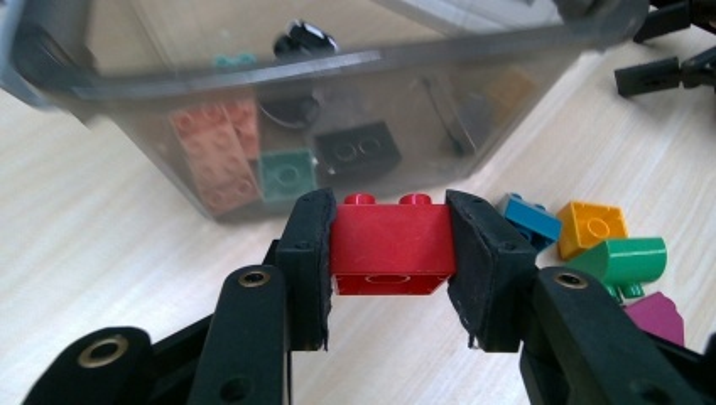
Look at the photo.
[request] Give me the depth of the red two-stud brick at column 390, row 248.
[reply] 9.5cm
[request] Hey, which is nearer the camera, pixel column 630, row 100 or pixel column 309, row 287?
[reply] pixel column 309, row 287
[request] closer to camera: pixel column 590, row 233 or pixel column 85, row 118?
[reply] pixel column 85, row 118
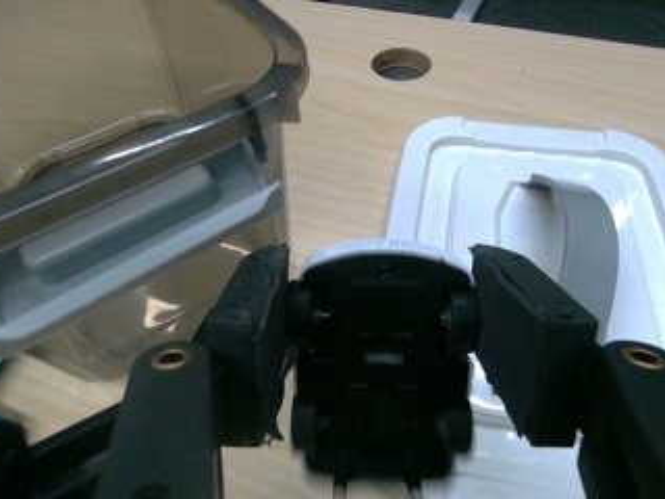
[request] Give me the depth of the small toy car at column 379, row 352.
[reply] 9.5cm
[request] Hey, which is nearer the camera, pixel column 605, row 213 or pixel column 7, row 275?
[reply] pixel column 7, row 275
[request] closer to camera: pixel column 632, row 34 or pixel column 597, row 206?
[reply] pixel column 597, row 206
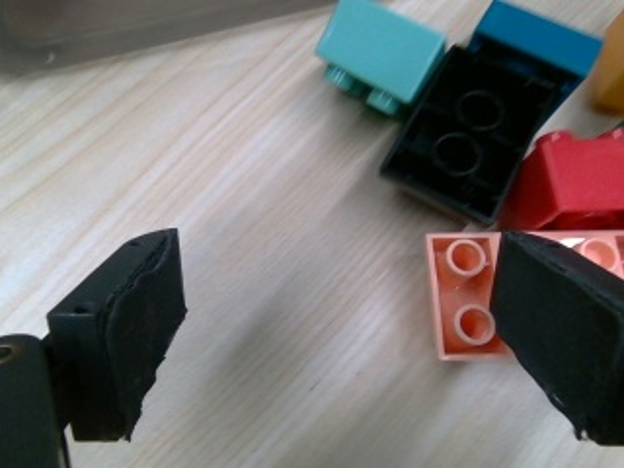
[request] Give me the depth of the red brick at column 609, row 176.
[reply] 10.4cm
[request] Hey, which is nearer the camera, pixel column 41, row 117 or the black brick at column 472, row 137?
[reply] the black brick at column 472, row 137
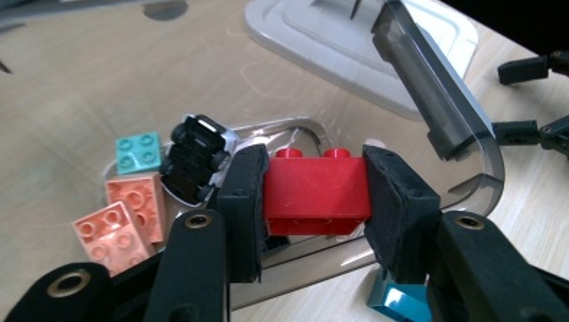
[request] Give me the depth of pixel column 187, row 42.
[reply] 20.1cm
